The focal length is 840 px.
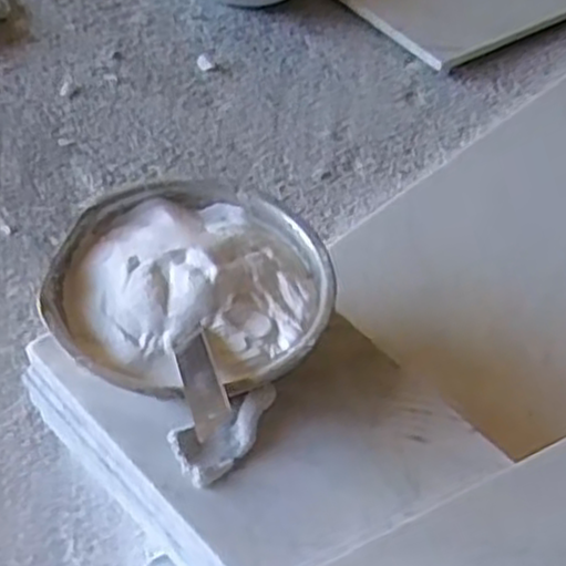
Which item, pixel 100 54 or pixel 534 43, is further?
pixel 534 43

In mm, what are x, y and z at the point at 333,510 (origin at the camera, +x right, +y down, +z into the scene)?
(26, 115, 424)

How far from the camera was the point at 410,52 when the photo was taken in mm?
820

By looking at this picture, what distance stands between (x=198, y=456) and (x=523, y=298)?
1.018ft

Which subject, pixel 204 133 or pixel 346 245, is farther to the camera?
pixel 204 133

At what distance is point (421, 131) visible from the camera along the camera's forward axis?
75.8 cm

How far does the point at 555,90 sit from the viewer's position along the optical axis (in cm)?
81.6

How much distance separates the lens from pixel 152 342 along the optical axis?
0.42m

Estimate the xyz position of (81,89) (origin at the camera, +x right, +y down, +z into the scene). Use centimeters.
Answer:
(-17.4, -16.8, 74.7)

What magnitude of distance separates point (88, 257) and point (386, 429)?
0.604 feet

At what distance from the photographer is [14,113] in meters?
0.72

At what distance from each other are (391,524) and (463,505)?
1.46 inches

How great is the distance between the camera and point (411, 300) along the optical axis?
60.5cm

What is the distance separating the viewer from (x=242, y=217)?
0.49m

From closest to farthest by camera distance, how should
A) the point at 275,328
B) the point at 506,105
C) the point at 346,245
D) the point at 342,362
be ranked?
the point at 275,328
the point at 342,362
the point at 346,245
the point at 506,105

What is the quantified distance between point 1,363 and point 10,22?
0.38 metres

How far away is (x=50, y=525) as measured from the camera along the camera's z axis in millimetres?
491

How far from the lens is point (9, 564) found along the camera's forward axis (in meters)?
0.47

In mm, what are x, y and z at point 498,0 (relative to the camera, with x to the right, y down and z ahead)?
(231, -300, 898)

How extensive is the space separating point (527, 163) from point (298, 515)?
0.43 meters

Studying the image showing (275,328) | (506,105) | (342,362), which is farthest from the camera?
(506,105)

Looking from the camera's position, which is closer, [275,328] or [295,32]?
[275,328]

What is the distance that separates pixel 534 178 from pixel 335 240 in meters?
0.19
